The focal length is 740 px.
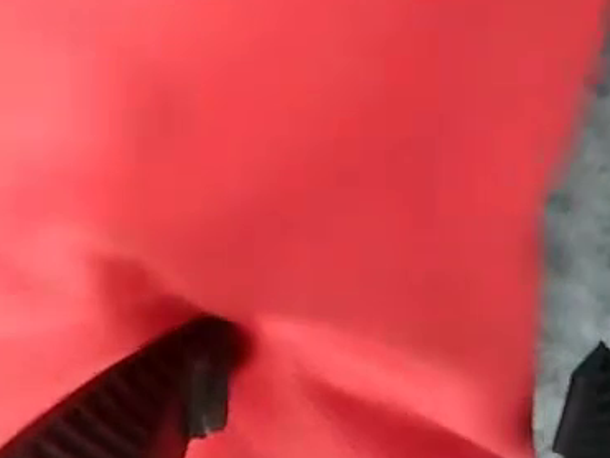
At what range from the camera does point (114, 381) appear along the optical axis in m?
0.107

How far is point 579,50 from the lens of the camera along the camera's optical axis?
9.6 cm

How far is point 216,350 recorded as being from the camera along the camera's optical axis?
120 mm

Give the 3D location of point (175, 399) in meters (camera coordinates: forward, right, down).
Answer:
(0.110, -0.019, 0.025)

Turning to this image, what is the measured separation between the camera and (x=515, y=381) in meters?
0.124

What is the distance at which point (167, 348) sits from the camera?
0.117 metres

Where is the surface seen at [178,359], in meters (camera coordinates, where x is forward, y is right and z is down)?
(0.115, -0.020, 0.020)

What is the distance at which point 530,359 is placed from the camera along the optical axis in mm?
123

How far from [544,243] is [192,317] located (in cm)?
5.8

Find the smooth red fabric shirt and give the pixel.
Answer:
(173, 68)

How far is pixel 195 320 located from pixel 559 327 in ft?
0.196

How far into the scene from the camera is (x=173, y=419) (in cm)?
10.9

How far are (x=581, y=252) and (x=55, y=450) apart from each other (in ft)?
0.267

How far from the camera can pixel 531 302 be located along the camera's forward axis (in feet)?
0.390
